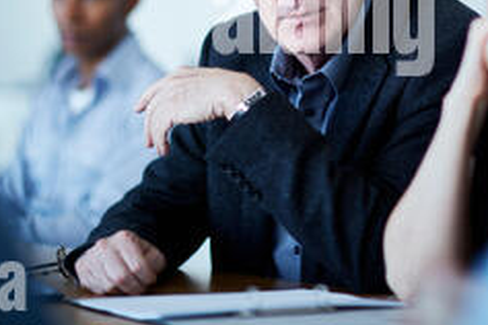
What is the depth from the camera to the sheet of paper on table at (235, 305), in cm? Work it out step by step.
Opposite edges: (94, 311), (382, 298)
Physical span across the line of sight ≈ 34.1 cm
Span in pixels = √((382 − 94)² + (311 − 298)²) = 288 px
Focal length ≈ 1030 px
Distance = focal length × physical span ÷ span in pixels = 1030 × 34.1 ÷ 288 = 122.0 cm
